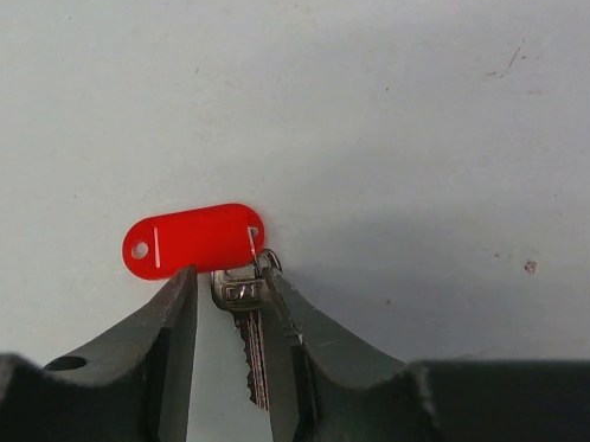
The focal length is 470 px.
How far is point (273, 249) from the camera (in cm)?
15.7
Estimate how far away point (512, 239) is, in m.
0.149
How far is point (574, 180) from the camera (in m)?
0.149
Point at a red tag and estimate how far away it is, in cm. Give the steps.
Location: (209, 237)
Opposite edges: (122, 252), (264, 230)
Span in the image = √((264 - 122)² + (252 - 230)²) = 144 px
Actual span ≈ 4.9 cm
Depth = focal length × actual span / span in the image = 470 × 4.9 / 144 = 16.0 cm
